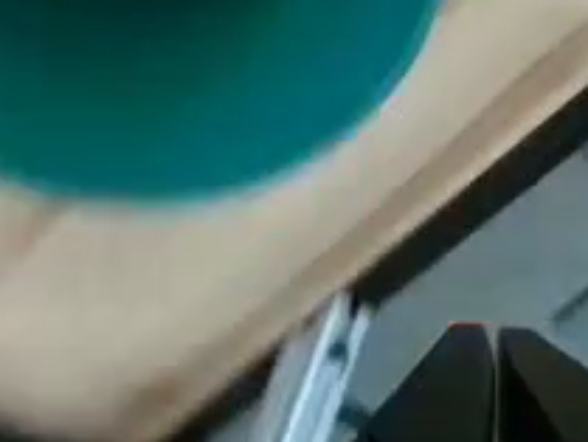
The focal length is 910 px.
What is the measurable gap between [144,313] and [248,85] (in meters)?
0.166

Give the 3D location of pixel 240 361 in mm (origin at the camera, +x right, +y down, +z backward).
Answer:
(-18, 51, -335)

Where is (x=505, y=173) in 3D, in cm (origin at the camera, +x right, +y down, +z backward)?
(7.1, -1.6, -29.7)

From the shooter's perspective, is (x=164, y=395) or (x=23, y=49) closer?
(x=23, y=49)

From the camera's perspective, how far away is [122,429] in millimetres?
345

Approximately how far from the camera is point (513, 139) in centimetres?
28.9

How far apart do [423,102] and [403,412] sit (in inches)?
7.88

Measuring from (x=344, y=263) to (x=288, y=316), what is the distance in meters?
0.029

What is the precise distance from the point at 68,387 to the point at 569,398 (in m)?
0.264

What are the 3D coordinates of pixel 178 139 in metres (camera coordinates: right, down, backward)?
(-0.018, -0.013, -0.148)

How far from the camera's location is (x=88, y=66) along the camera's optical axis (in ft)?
0.496

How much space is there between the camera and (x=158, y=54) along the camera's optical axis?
0.527 feet

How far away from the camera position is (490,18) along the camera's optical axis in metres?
0.255

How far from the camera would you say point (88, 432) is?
0.342 meters

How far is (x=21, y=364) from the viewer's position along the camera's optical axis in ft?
1.014

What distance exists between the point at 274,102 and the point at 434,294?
7.77 inches

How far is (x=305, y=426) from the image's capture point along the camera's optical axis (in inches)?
12.67

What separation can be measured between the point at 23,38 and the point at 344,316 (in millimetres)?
202

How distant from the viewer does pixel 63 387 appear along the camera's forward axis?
0.322 m
